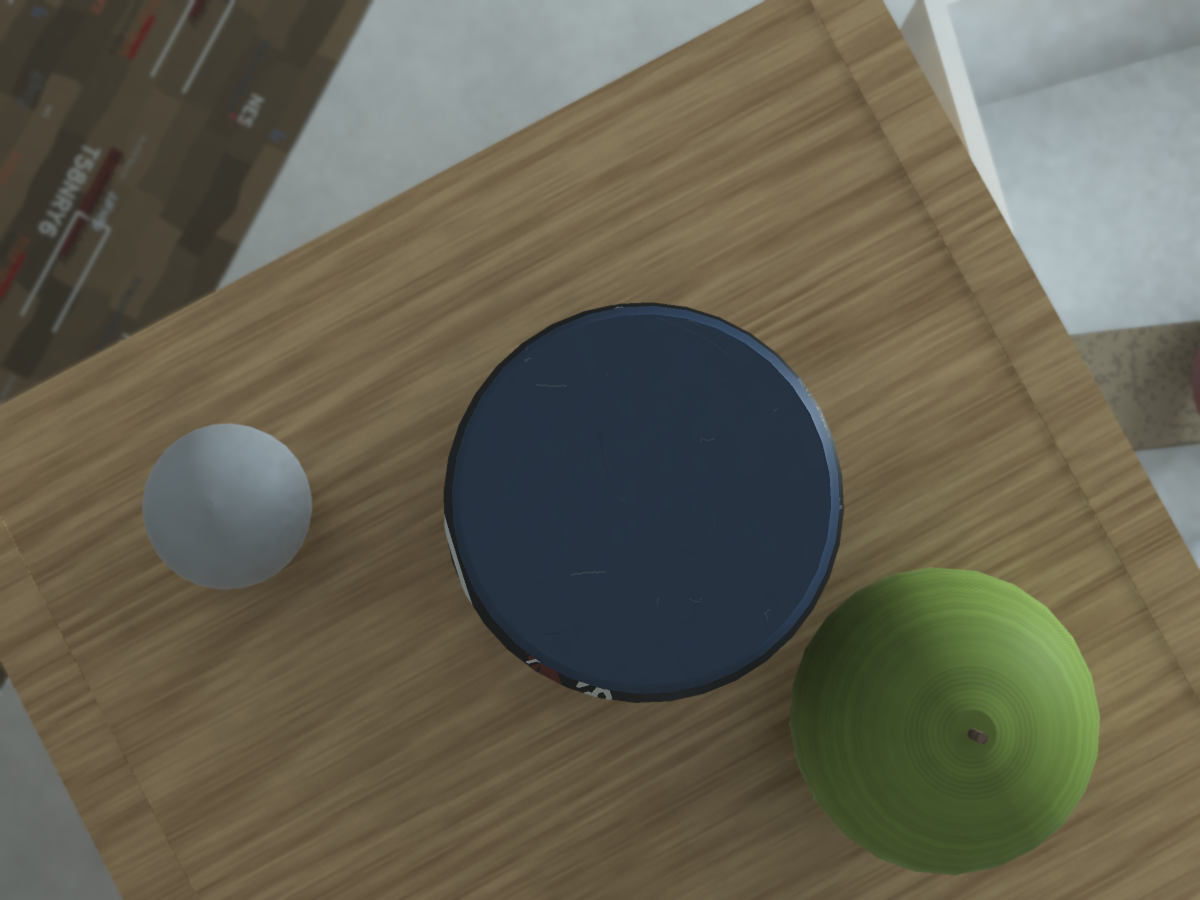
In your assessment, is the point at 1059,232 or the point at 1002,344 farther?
the point at 1059,232

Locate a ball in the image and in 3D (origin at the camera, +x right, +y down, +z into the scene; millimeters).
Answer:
(227,506), at (-92, 14, 418)

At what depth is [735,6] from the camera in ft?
2.90

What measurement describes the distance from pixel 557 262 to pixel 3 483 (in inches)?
6.38

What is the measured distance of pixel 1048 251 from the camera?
2.864 feet

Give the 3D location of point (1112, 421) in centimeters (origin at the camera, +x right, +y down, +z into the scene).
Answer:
(13.9, -0.8, 46.1)

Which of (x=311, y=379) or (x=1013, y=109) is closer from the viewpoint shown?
(x=311, y=379)

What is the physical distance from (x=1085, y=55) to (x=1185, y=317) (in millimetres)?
147

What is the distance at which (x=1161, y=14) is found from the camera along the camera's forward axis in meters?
0.78

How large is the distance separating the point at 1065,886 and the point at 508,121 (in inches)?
21.34

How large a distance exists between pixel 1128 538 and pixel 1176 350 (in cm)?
39.1

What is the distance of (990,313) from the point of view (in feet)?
1.52

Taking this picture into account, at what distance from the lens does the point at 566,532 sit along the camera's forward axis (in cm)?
34.5

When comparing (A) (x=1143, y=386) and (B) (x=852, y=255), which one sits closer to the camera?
(B) (x=852, y=255)

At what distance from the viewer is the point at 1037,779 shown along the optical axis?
391 mm

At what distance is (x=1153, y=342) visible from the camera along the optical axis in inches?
32.26

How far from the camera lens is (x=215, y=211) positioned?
5.509 ft

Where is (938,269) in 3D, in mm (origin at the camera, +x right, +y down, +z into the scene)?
(93, -49, 464)
